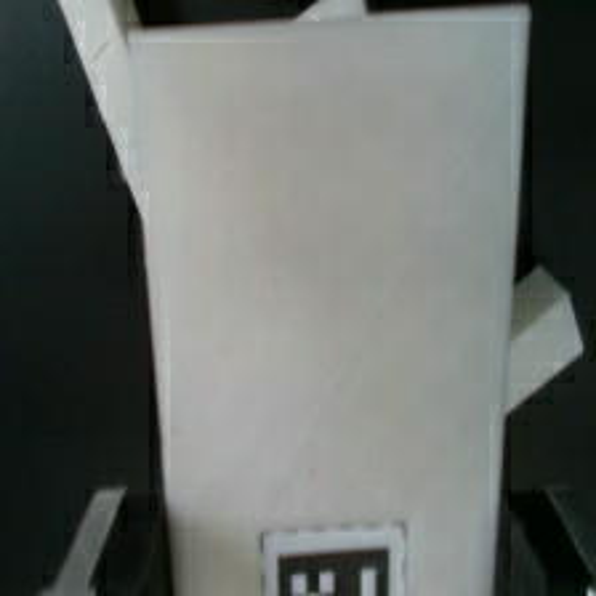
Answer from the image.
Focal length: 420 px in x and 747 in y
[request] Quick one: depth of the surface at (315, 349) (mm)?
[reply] 67 mm
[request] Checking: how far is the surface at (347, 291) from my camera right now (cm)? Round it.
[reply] 7 cm
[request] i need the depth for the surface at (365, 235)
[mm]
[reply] 65 mm
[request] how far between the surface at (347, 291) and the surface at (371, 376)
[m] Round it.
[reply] 0.01 m
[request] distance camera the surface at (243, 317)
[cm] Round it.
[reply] 7 cm
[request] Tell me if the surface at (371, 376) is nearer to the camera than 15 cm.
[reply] yes
